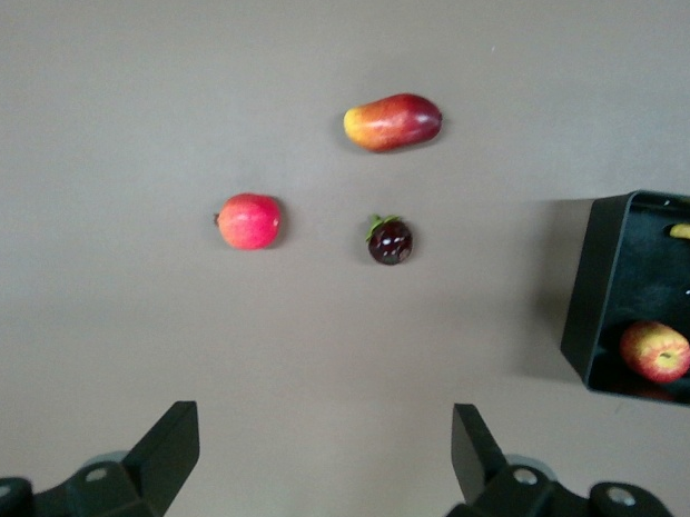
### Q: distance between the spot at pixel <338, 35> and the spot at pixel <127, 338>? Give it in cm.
Looks like 53.7 cm.

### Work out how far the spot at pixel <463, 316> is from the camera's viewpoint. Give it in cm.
That's 60.6 cm.

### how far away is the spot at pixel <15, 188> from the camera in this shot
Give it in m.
It's 0.641 m away.

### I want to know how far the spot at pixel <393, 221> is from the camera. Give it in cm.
I'd say 55.9 cm.

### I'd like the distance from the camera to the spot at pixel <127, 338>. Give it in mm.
Close to 662 mm.

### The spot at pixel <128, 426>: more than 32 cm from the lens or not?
yep

